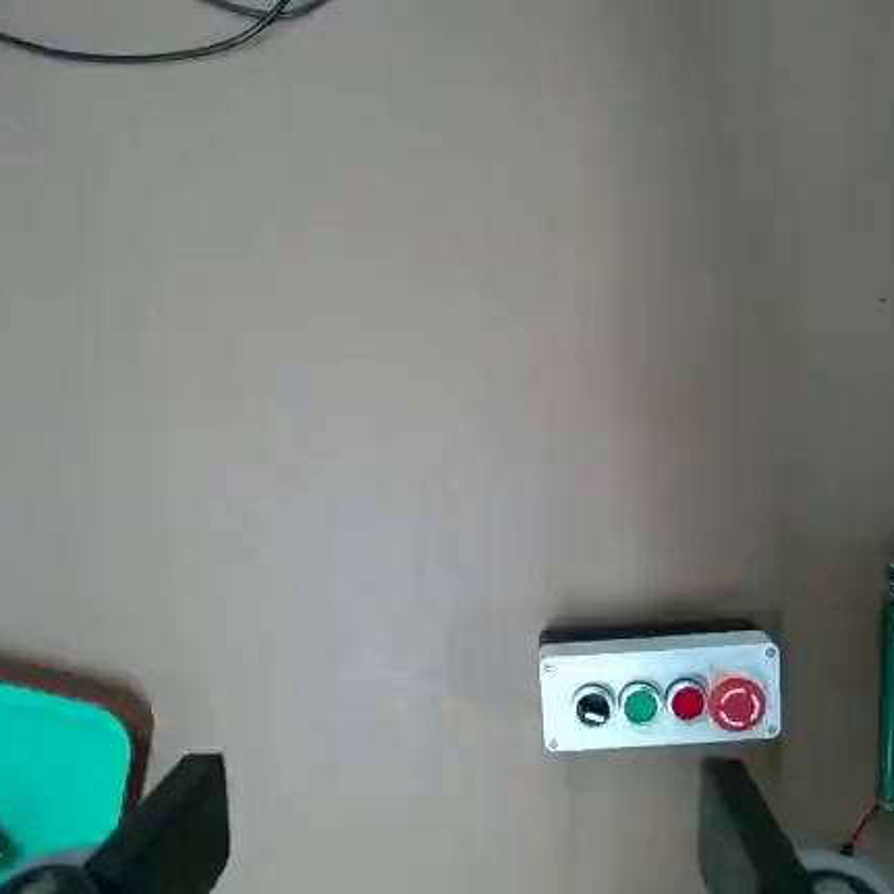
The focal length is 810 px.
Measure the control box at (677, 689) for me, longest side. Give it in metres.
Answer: 0.168 m
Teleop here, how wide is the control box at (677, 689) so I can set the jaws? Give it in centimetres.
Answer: 7.7 cm
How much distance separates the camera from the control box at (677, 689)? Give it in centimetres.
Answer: 56.2 cm
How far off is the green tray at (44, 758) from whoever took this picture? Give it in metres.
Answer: 0.661 m
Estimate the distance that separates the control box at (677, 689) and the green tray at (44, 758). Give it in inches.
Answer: 20.4 in
